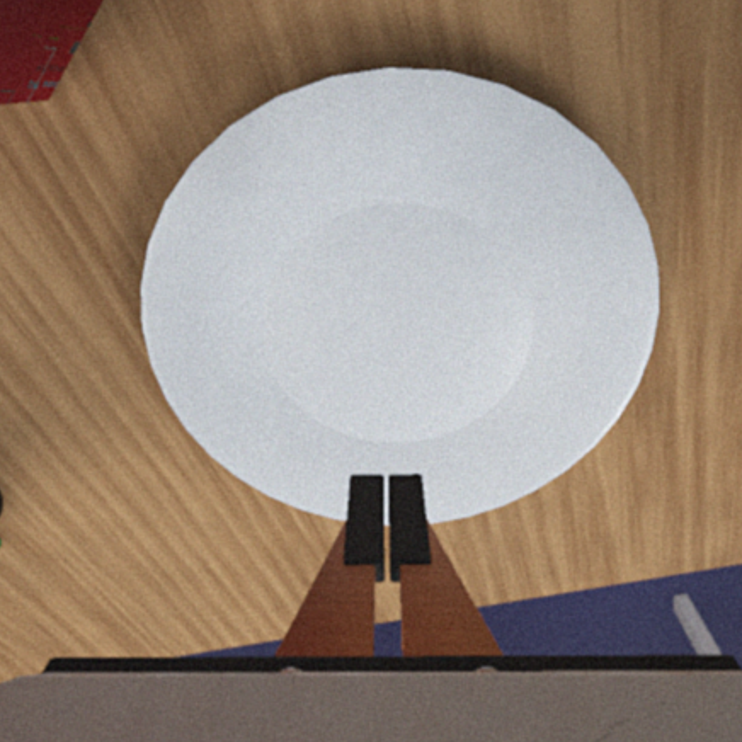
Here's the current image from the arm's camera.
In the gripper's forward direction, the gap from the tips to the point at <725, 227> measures 11.2cm.
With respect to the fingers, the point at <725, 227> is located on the right.
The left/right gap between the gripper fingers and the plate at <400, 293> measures 0.8cm to the right.
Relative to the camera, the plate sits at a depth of 23.0cm.
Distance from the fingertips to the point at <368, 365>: 11.4cm.
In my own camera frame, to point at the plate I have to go up.
